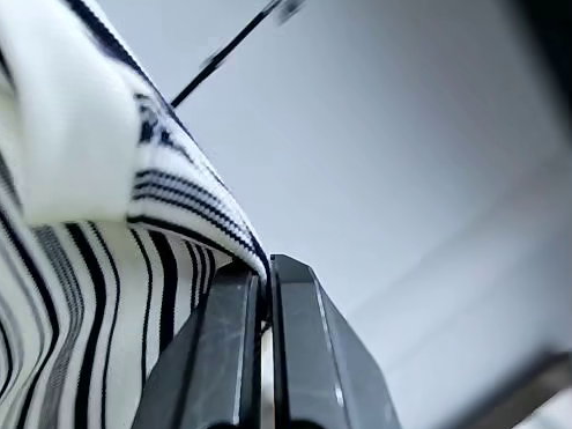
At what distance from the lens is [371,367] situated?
6.0 cm

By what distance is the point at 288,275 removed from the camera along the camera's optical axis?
0.075m

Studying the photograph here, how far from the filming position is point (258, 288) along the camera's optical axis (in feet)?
0.241

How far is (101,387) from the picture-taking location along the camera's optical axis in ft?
0.323

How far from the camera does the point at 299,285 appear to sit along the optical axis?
2.86 inches

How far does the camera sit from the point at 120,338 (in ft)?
0.329

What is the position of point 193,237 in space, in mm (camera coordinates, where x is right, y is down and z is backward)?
(-20, 5, -74)

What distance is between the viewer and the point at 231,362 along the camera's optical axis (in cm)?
5.8

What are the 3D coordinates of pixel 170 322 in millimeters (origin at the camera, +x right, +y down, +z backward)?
(-33, 31, -98)

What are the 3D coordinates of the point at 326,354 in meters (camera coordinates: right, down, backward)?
(0.007, 0.024, -0.060)

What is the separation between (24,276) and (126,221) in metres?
0.054

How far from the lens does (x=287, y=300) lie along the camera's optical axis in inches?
2.71

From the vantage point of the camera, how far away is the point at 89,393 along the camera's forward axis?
0.319ft
